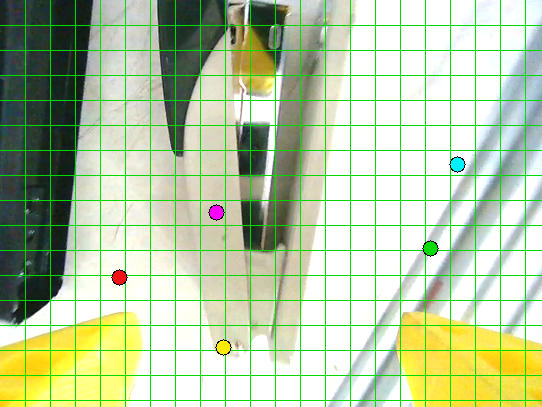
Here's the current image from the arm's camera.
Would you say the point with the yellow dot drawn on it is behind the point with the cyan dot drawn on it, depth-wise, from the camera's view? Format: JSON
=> {"result": false}
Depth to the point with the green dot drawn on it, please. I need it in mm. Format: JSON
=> {"result_mm": 173}
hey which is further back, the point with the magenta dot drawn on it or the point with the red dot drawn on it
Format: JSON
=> {"result": "point with the red dot drawn on it"}
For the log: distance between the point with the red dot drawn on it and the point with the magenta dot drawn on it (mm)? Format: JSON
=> {"result_mm": 62}
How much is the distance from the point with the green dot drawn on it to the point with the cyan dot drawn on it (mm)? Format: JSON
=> {"result_mm": 45}
